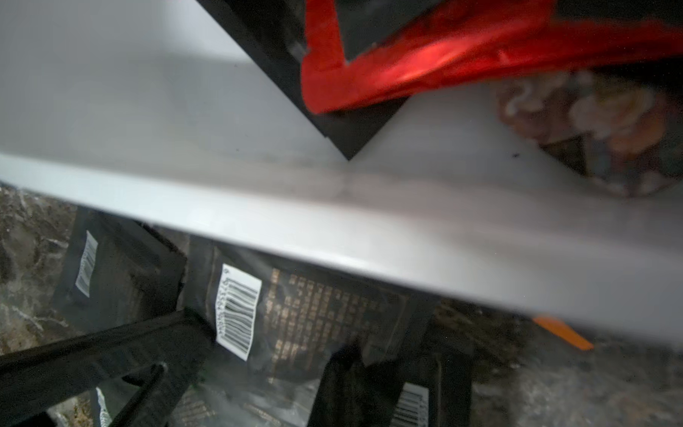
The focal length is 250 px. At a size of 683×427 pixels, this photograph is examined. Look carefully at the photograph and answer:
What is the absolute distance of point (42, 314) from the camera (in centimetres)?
19.4

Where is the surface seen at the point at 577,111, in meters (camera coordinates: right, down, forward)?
(0.051, -0.021, 0.056)

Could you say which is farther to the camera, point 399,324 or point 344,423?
point 399,324

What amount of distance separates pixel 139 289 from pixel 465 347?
16.0cm

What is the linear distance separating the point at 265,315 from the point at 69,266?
0.539 feet

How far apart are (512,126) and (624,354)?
68 millimetres

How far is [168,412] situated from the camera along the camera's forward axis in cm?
9.9

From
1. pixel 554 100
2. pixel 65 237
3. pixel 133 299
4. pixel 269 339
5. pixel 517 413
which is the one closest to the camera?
pixel 554 100

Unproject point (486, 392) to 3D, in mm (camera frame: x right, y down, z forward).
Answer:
(49, 56, 83)

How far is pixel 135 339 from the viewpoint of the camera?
3.49 inches

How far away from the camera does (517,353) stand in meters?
0.079

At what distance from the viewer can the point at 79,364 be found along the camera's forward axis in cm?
7.5

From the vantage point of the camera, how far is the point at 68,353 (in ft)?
0.244

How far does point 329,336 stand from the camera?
0.317 feet

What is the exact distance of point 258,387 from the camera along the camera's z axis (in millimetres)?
109

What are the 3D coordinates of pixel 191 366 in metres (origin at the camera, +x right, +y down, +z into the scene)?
(-0.064, 0.061, 0.107)

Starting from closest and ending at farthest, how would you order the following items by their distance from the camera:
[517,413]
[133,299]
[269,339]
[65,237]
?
[517,413]
[269,339]
[133,299]
[65,237]

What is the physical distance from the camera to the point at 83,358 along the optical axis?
7.6cm

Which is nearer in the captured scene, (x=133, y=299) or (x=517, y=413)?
(x=517, y=413)

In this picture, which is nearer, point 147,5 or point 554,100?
point 554,100

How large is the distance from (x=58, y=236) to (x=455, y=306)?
0.822 ft

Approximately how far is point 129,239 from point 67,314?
0.105 meters
